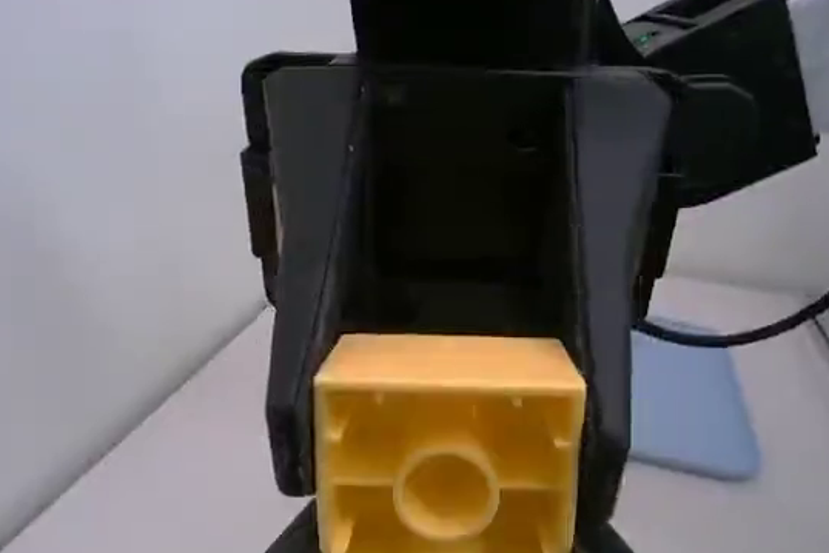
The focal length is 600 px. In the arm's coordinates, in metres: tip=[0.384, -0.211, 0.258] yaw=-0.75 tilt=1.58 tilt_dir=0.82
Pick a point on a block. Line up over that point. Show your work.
Block: at (446, 509)
Going straight down, the gripper lands at: (446, 524)
Error right in the picture ~ 0.000 m
Error up in the picture ~ -0.013 m (as if seen from straight overhead; perspective puts the point's pixel above the landing spot)
Picture right, in the arm's axes = (cos(yaw), sin(yaw)) = (cos(-0.75), sin(-0.75)) = (0.732, -0.682)
Picture up, in the arm's axes = (-sin(yaw), cos(yaw)) = (0.682, 0.732)
Move = error right * picture right + error up * picture up = 0.000 * (0.732, -0.682) + (-0.013) * (0.682, 0.732) = (-0.009, -0.010) m
Goal = tip + move = (0.384, -0.211) + (-0.009, -0.010) = (0.375, -0.221) m
Length of the move = sqrt((-0.009)**2 + (-0.010)**2) = 0.013 m
Lined up already (within 0.02 m)? 0.013 < 0.02, so yes
